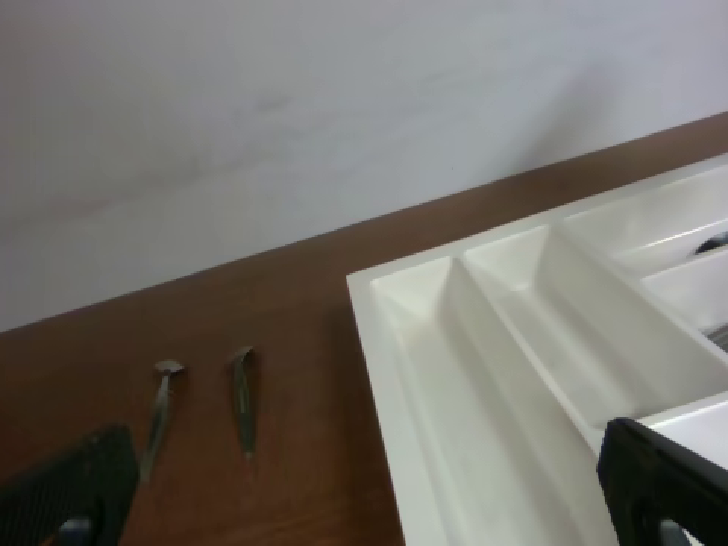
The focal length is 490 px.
Looking at the point at (120,163) and the point at (587,489), the one further back is the point at (120,163).
The distance between the lens and the point at (522,343) is 11.4 in.
In camera coordinates, the point at (522,228) has a depth of 15.6 in.
As far as I can tell, the point at (25,436) is 17.2 in from the camera.
The camera is separated from the point at (8,257) by 23.9 in.
